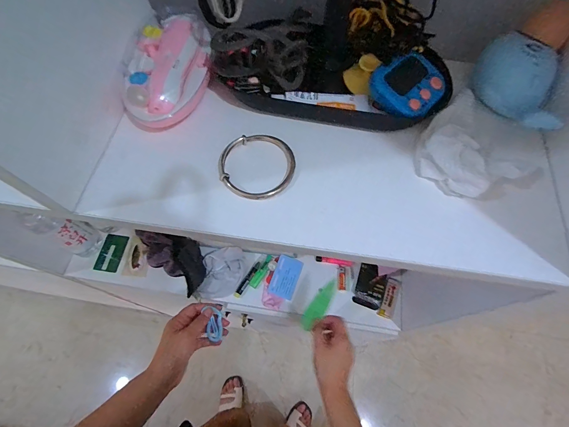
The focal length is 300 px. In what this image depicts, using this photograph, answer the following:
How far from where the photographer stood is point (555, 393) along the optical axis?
1258 millimetres

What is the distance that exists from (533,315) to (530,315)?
1.4cm

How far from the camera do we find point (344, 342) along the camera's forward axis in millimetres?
512

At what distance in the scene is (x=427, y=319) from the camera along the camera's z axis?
52.11 inches

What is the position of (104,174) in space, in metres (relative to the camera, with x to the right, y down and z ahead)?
(-0.166, -0.036, 0.281)

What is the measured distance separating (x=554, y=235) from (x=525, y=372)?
148.4 centimetres

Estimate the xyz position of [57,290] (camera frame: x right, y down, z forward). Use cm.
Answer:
(-94.7, 31.9, 126.6)

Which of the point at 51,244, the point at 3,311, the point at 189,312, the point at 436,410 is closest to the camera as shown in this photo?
the point at 189,312

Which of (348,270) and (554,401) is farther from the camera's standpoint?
(554,401)

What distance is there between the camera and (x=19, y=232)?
0.543 metres

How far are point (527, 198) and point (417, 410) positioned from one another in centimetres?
130.4

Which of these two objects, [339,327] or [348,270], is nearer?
[339,327]

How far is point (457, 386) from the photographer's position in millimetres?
1300

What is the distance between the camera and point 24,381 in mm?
1280

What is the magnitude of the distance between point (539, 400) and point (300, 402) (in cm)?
99.7

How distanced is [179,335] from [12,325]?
54.79 inches

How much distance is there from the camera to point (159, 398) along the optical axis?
409 mm

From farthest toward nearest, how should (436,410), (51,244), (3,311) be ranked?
(3,311), (436,410), (51,244)

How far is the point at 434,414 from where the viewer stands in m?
1.222

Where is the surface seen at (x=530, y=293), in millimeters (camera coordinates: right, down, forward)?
(1106, 360, 1363)

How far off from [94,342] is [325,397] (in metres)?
1.295

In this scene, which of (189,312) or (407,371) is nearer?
(189,312)

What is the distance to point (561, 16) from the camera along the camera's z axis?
0.861 ft
